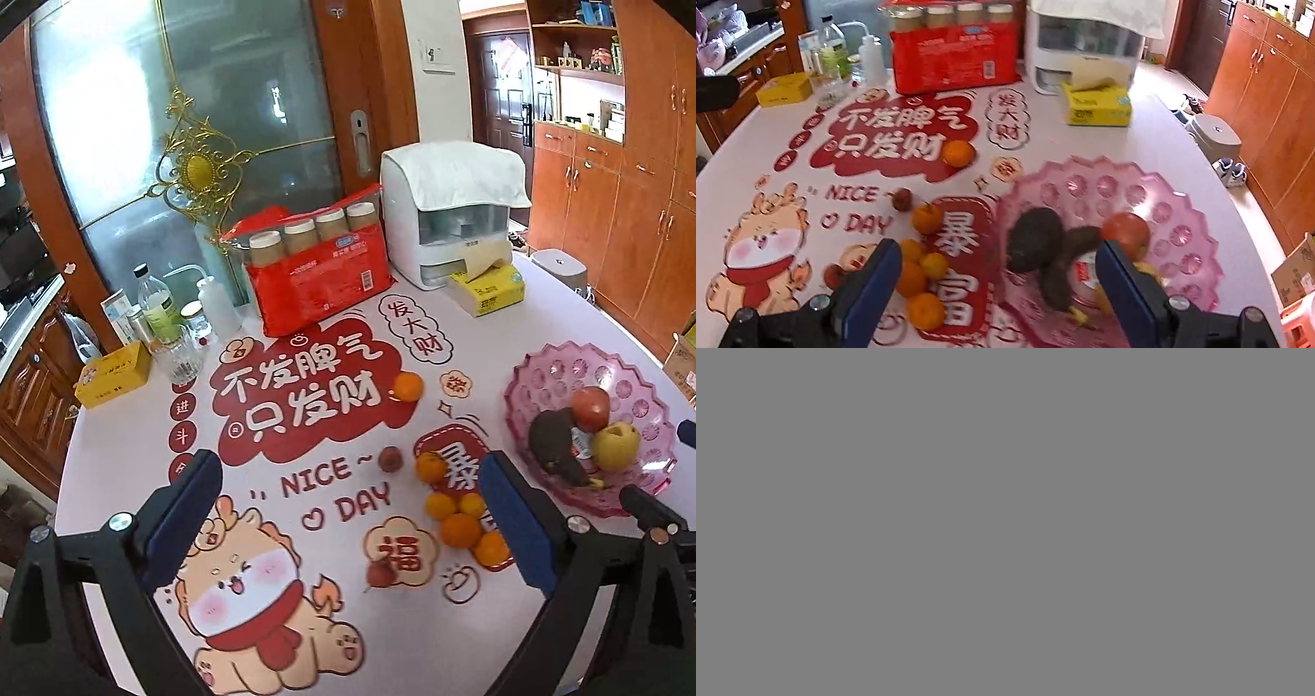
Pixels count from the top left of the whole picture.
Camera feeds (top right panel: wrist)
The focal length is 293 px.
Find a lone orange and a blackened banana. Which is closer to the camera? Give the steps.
Lone orange: pixel (958, 153), depth ≈ 44.7 cm
Blackened banana: pixel (1046, 250), depth ≈ 27.5 cm
Comparison: 27.5 < 44.7
Closer: blackened banana
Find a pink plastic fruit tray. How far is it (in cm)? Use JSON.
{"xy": [1093, 178], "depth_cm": 38.0}
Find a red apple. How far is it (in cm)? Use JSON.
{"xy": [1126, 230], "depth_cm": 30.4}
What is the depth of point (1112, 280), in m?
0.09
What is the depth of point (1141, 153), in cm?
50.1
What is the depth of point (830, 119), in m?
0.58
